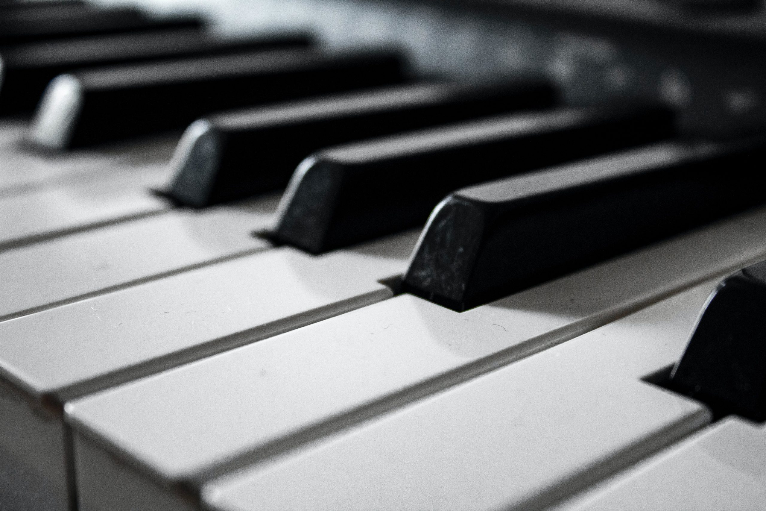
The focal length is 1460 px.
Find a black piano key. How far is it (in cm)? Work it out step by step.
Location: (439, 169)
Endpoints: (279, 215), (665, 111)
Apparent span = √((665 - 279)² + (215 - 111)²) = 400 px
True span ≈ 6.5 cm
Distance from the camera = focal length · true span / apparent span = 1460 · 6.5 / 400 = 23.7 cm
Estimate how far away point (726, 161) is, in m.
0.24
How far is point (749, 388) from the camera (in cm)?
17.7
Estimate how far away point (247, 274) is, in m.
0.21
